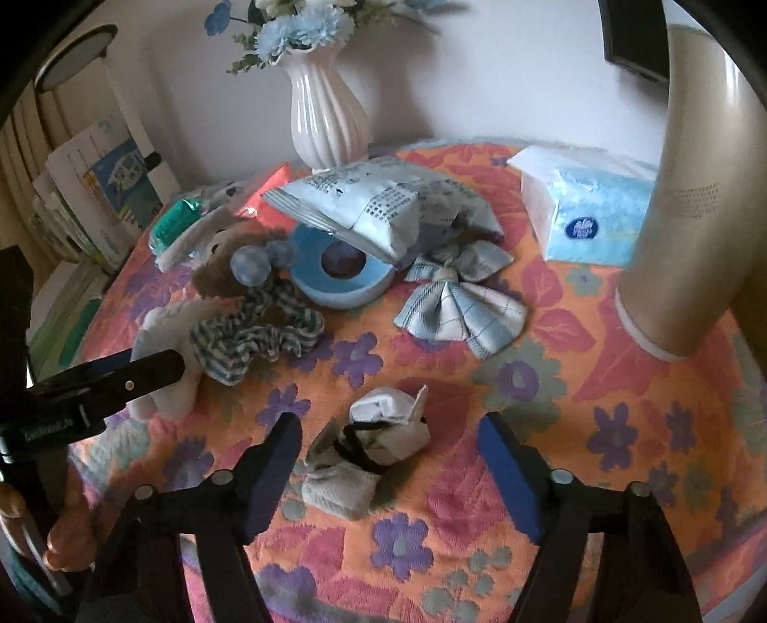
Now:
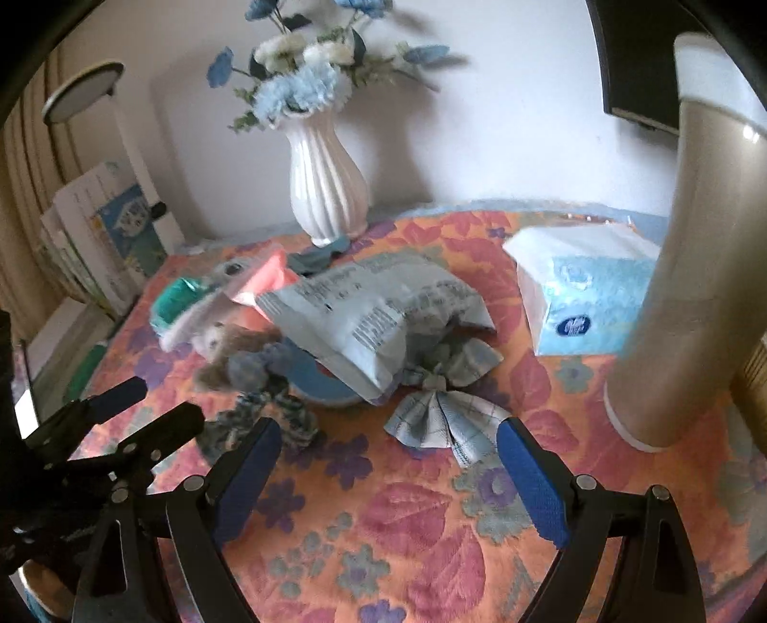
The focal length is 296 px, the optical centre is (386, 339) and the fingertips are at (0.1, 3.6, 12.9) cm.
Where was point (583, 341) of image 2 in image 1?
[591, 247]
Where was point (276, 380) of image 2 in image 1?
[279, 281]
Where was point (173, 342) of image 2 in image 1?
[171, 258]
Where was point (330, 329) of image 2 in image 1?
[341, 210]
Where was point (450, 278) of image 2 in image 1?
[457, 181]
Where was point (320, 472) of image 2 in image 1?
[326, 372]
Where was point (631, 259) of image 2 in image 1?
[632, 177]
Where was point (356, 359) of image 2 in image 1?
[369, 231]
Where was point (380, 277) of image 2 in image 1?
[390, 170]
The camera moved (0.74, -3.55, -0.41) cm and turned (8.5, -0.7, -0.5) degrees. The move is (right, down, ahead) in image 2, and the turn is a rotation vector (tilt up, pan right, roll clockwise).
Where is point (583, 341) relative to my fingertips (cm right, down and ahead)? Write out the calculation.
Match in image 1: (591, 247)
Lens distortion: too large to triangulate
Depth by eye: about 15.4 cm
Right of the camera: about 12.2 cm
Down from the camera: about 0.1 cm
Offset = (right, down, depth) - fingertips = (12.2, 0.1, 15.4) - (0.1, 3.6, 12.9) = (12.1, -3.5, 2.5) cm
Is that point where the fingertips would close? no
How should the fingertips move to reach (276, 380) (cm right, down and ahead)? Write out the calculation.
Match in image 1: (279, 281)
Lens distortion: too large to triangulate
Depth by eye: about 17.0 cm
Right of the camera: about -6.7 cm
Down from the camera: about 2.5 cm
Offset = (right, down, depth) - fingertips = (-6.7, 2.5, 17.0) - (0.1, 3.6, 12.9) = (-6.8, -1.1, 4.1) cm
Is that point where the fingertips would close? no
